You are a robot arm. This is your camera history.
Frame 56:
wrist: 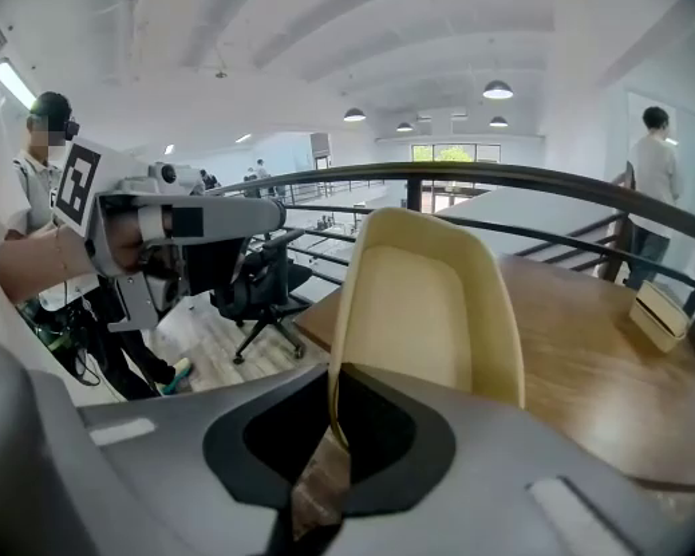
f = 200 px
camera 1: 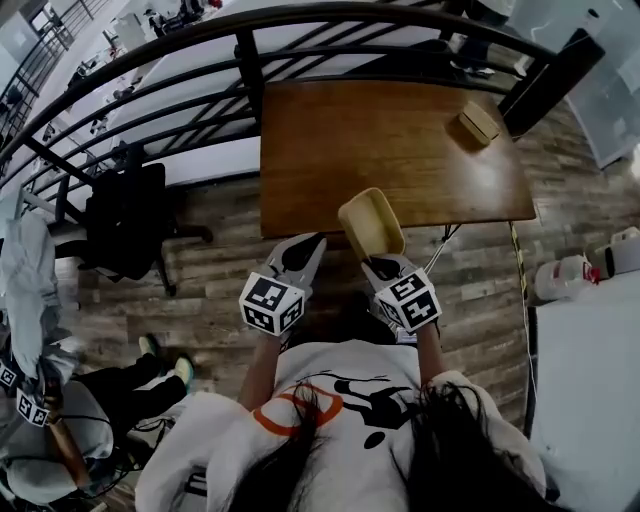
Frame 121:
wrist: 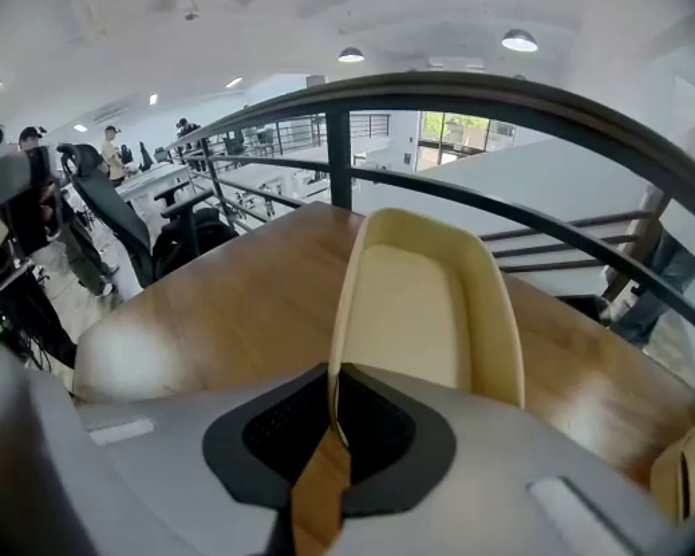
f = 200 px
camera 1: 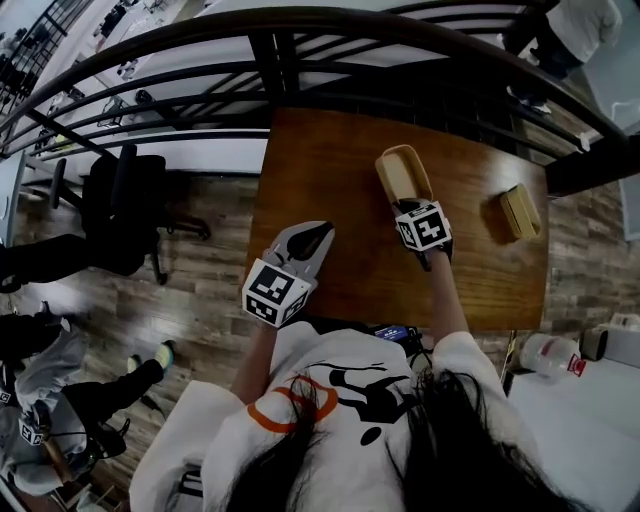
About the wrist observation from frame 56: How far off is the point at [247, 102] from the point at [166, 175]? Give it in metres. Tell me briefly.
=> The distance is about 5.30 metres.
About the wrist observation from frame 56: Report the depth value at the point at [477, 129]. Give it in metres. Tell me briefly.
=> 4.27 metres, roughly.
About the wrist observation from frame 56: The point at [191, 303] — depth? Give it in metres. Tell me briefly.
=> 1.74 metres or so.
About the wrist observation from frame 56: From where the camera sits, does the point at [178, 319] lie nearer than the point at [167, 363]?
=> no
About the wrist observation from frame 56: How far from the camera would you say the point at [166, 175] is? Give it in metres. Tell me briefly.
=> 0.14 metres from the camera.
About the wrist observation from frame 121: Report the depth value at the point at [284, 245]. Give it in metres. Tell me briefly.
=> Somewhere near 0.34 metres.
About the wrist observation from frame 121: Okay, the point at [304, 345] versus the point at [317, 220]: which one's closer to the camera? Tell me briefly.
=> The point at [304, 345], it seems.
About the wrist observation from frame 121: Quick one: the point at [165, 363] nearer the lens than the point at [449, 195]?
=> yes
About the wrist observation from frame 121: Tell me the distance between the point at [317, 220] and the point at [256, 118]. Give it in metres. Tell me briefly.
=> Around 0.57 metres.
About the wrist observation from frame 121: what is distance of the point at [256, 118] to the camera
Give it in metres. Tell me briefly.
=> Somewhere near 0.59 metres.
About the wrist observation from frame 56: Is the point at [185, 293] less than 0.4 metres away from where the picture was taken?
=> yes
